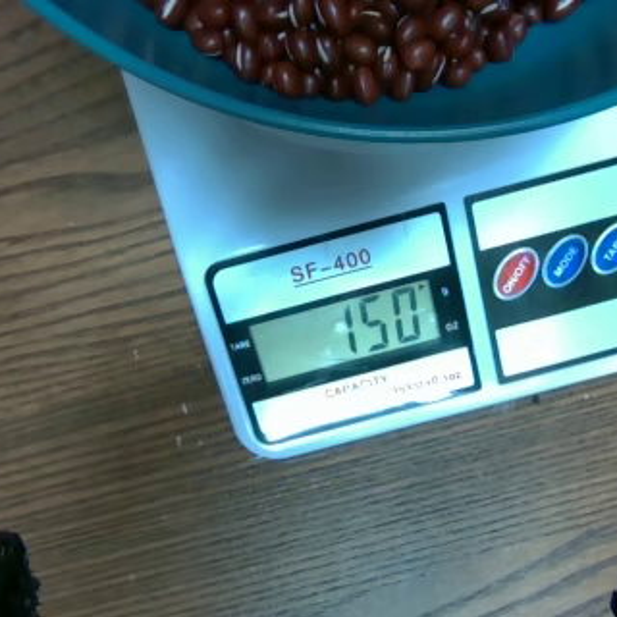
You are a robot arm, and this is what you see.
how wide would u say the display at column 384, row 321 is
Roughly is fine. 2 cm
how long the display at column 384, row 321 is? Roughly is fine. 5 cm
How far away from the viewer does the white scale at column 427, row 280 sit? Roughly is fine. 18 cm
